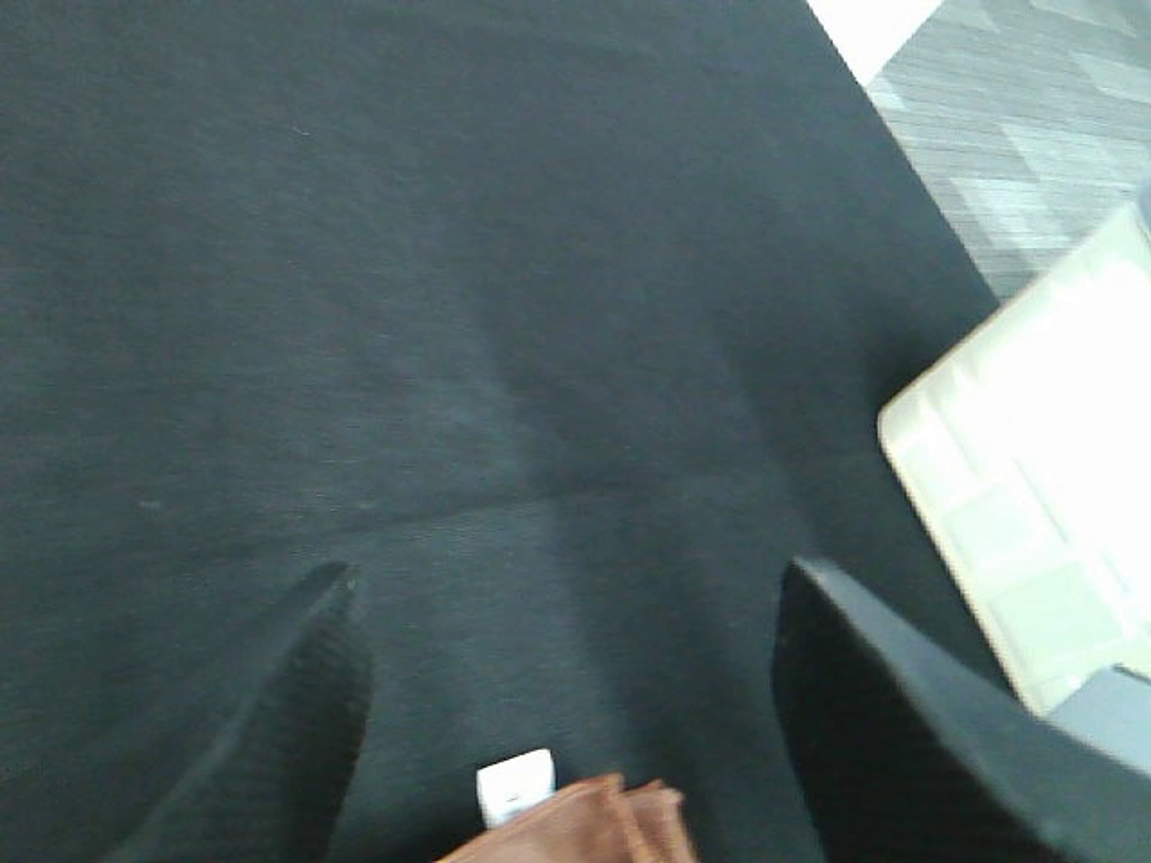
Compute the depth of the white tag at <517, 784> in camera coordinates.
32.9 cm.
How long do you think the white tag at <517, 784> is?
3.0 cm.
